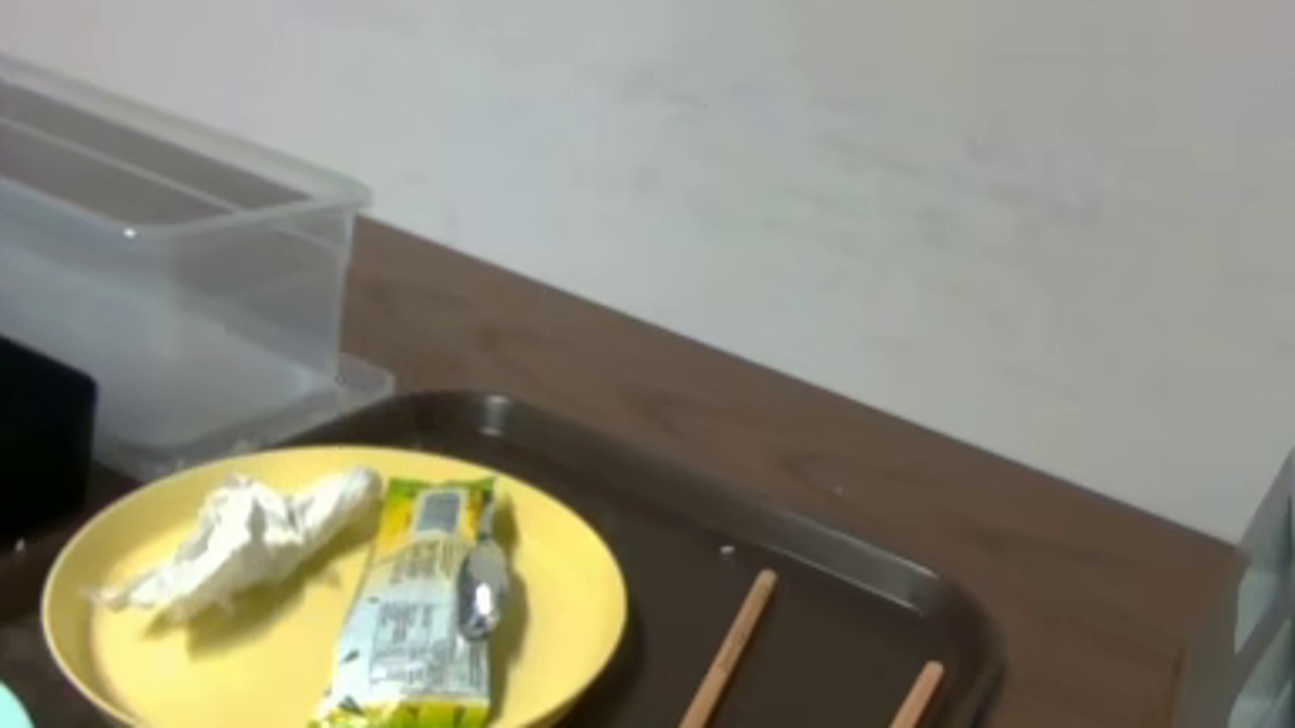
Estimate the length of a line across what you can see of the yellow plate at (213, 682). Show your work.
Actual span ≈ 18.0 cm
Edge pixels: (45, 618), (622, 618)
Span in the image = 622 − 45 = 577 px
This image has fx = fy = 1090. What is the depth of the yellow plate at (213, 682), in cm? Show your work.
Distance = focal length × actual span / span in the image = 1090 × 18.0 / 577 = 34.0 cm
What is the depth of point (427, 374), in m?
0.567
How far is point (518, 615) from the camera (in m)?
0.400
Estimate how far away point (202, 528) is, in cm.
36.7
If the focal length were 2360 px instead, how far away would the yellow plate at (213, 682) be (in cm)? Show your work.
Distance = focal length × actual span / span in the image = 2360 × 18.0 / 577 = 73.6 cm
